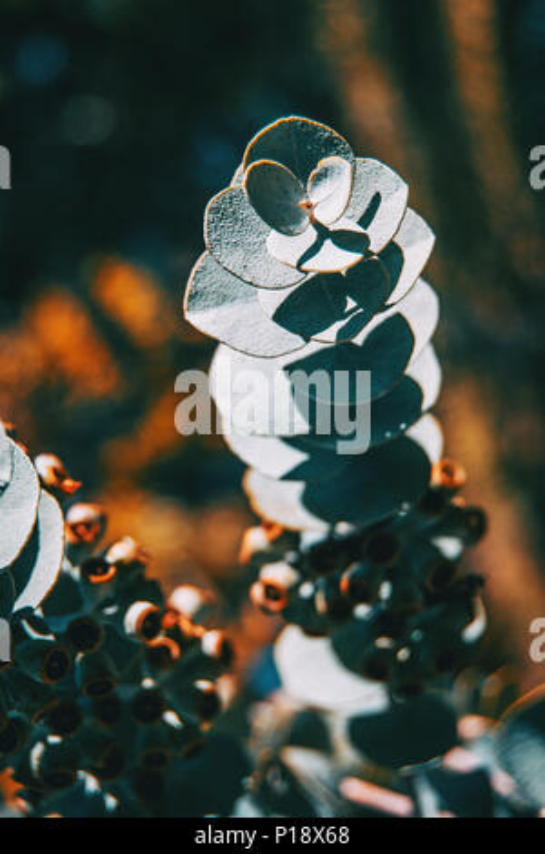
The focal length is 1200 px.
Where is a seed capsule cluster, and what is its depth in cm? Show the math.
Position in the image: (382, 587)
Edges: (253, 584), (478, 591)
Size in pixels = √((478 - 253)² + (591 - 584)²) = 225 px
Actual size ≈ 3.7 cm
Distance from the camera = focal length · actual size / size in pixels = 1200 · 3.7 / 225 = 19.7 cm
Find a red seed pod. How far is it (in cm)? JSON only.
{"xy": [275, 585], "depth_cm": 19.7}
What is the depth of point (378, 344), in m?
0.179
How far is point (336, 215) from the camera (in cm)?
16.5
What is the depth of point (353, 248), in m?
0.166
